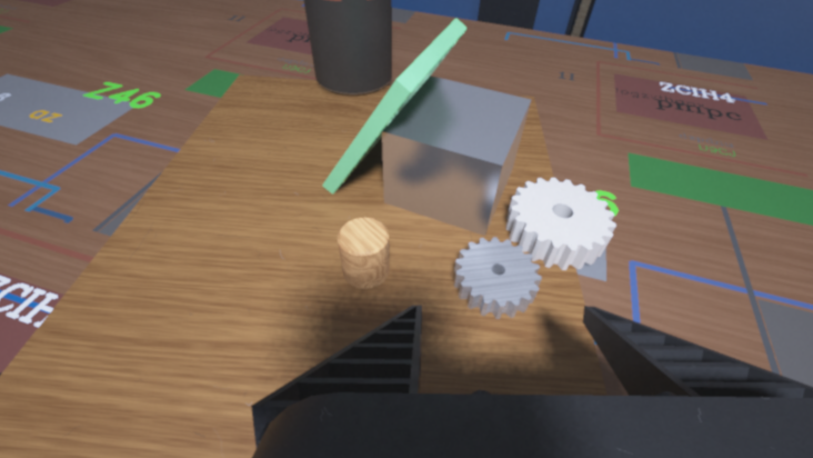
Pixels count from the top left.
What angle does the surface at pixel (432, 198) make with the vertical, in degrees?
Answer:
about 0°
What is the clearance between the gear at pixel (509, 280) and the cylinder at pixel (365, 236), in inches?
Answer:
about 1.3 inches
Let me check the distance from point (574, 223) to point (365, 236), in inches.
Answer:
about 4.5 inches
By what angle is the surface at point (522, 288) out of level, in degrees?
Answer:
about 1°
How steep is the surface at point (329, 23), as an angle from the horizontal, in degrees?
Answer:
about 90°
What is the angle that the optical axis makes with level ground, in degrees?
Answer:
about 48°
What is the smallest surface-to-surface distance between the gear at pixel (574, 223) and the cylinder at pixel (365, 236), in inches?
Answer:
about 2.8 inches
